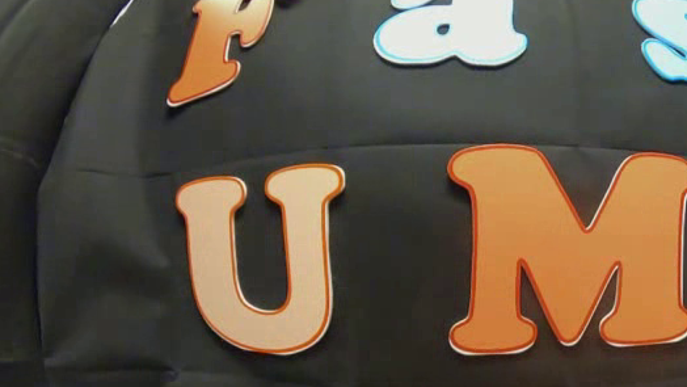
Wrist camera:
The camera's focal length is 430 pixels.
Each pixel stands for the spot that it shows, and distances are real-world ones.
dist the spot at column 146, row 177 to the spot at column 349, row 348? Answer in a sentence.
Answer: From the spot at column 146, row 177 to the spot at column 349, row 348 it is 508 millimeters.
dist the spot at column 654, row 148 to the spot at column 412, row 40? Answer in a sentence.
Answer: From the spot at column 654, row 148 to the spot at column 412, row 40 it is 396 millimeters.
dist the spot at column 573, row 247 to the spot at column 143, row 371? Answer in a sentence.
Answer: From the spot at column 573, row 247 to the spot at column 143, row 371 it is 761 millimeters.
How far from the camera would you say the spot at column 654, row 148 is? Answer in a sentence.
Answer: Along the camera's viewing axis, the spot at column 654, row 148 is 454 millimeters out.
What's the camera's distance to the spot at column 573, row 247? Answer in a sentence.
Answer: The scene depth at the spot at column 573, row 247 is 459 millimeters.
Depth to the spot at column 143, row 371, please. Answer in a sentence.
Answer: The range from the camera to the spot at column 143, row 371 is 659 millimeters.
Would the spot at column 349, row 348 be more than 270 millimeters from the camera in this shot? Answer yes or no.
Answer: yes
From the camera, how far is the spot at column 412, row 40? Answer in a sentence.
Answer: The range from the camera to the spot at column 412, row 40 is 601 millimeters.
